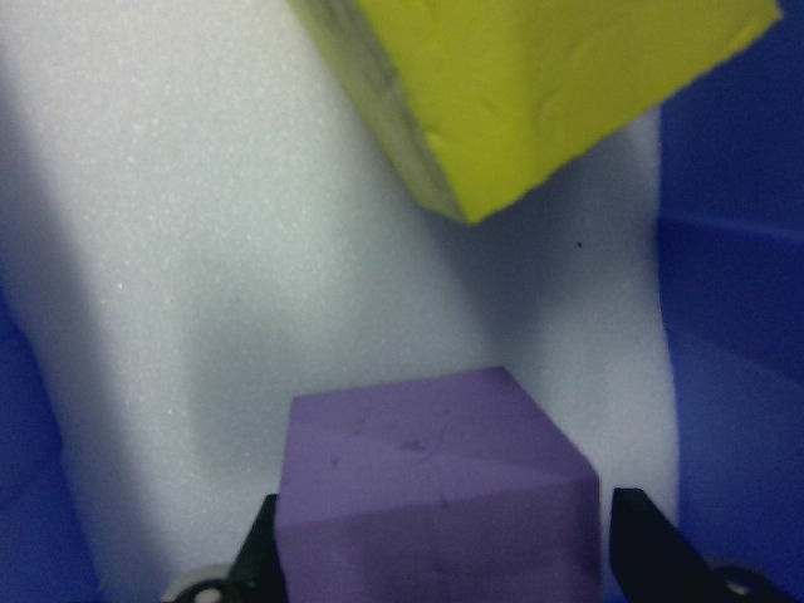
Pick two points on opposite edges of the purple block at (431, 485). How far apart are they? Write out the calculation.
Real span ≈ 6.1 cm
Opposite edges: (280, 485), (598, 485)
Apparent span = 598 - 280 = 318 px
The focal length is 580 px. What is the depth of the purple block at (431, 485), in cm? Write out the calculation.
Depth = focal length × real span / apparent span = 580 × 6.1 / 318 = 11.1 cm
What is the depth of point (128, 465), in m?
0.156
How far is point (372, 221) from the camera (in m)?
0.151
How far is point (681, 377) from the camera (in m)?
0.168
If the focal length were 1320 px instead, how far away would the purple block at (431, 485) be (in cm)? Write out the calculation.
Depth = focal length × real span / apparent span = 1320 × 6.1 / 318 = 25.3 cm
